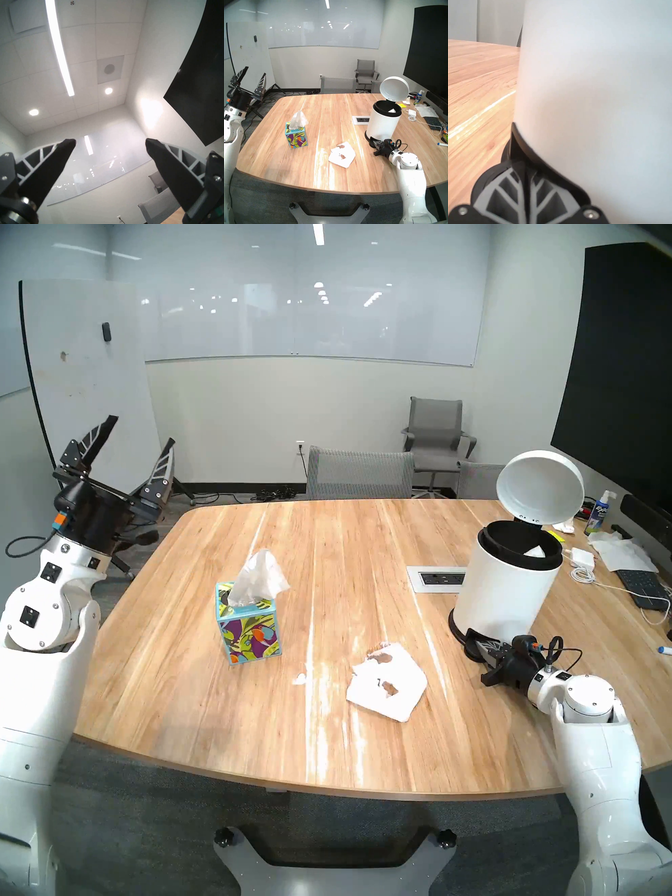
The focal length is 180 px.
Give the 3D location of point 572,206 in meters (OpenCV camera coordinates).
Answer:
(0.006, 0.040, 0.074)

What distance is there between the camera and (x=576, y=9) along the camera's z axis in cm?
7.2

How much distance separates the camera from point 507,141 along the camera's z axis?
0.176 m

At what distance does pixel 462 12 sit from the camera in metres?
2.179

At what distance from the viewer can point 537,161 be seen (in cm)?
9.6

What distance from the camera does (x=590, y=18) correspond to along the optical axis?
0.070 metres

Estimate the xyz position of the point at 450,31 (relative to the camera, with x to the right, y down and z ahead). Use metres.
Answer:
(-1.366, -1.057, 2.073)

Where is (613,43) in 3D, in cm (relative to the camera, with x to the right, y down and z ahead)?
(1.9, -2.5, 6.7)

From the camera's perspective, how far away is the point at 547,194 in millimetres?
80

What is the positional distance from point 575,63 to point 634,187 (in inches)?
2.22

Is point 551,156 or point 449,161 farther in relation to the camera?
point 449,161

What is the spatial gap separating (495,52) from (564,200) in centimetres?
64.5

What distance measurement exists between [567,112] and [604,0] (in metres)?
0.045

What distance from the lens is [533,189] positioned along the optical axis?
8.5 cm

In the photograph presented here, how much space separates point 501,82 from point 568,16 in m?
0.290

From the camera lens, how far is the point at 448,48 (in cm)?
59.5

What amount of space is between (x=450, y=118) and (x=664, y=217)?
0.212m

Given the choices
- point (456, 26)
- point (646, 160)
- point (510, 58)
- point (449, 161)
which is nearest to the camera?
point (646, 160)

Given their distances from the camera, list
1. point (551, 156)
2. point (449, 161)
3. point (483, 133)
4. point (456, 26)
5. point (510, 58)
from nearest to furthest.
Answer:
point (551, 156)
point (449, 161)
point (483, 133)
point (510, 58)
point (456, 26)

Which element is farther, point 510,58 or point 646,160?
point 510,58

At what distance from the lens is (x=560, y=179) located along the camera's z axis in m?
0.089

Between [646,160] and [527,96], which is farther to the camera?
[527,96]

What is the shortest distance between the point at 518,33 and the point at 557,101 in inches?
112.32
